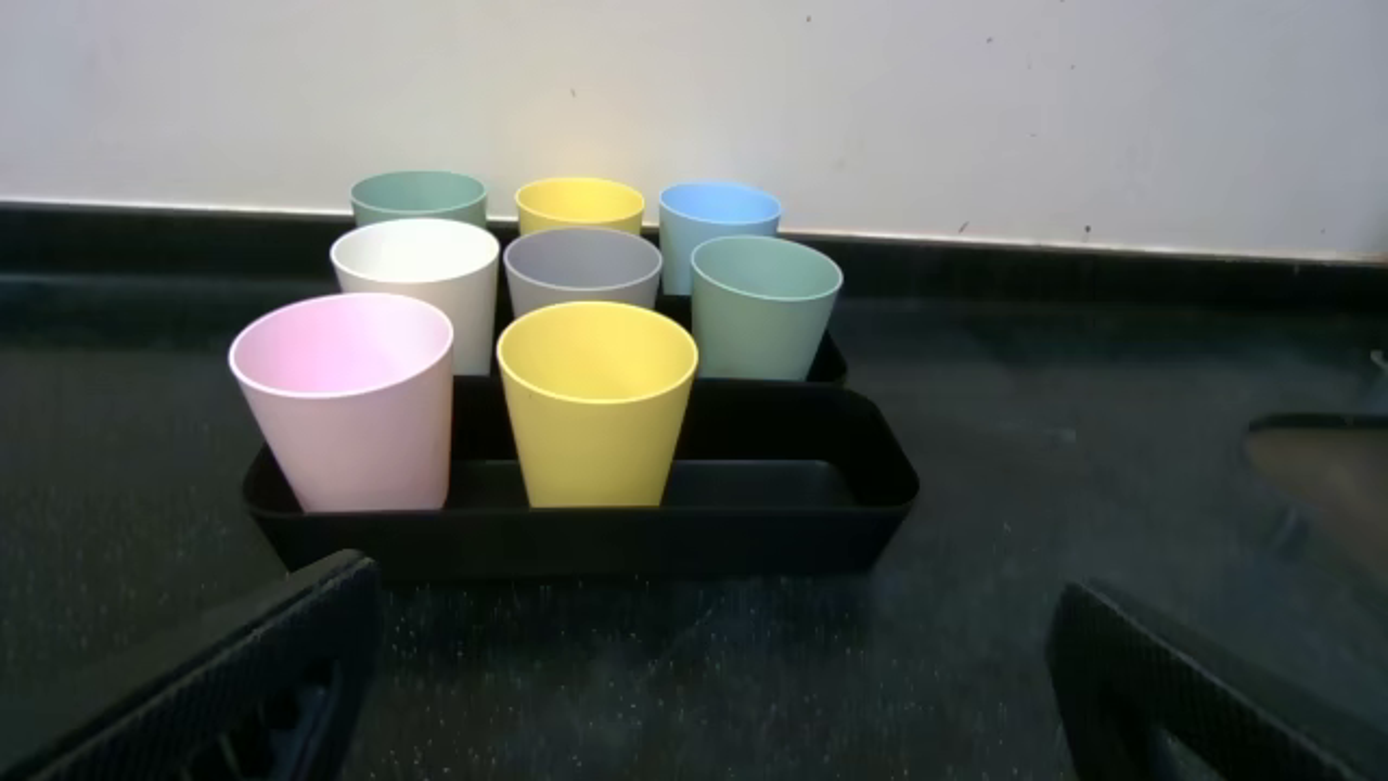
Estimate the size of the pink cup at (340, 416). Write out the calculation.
Actual size ≈ 8.7 cm
Endpoints: (340, 293), (340, 510)
Apparent size = 510 − 293 = 217 px
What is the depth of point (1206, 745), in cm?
6.9
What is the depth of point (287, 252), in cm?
46.1
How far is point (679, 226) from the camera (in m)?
0.396
